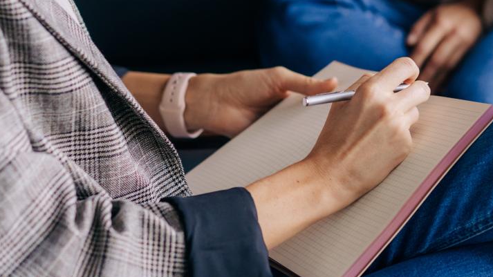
Measured point to point, the silver pen located at (338, 96) and the notepad located at (374, 210) are 110mm apart.
Judging by eye, the notepad is 657mm from the camera.
The z-distance from the camera to the silver pen is 724mm.
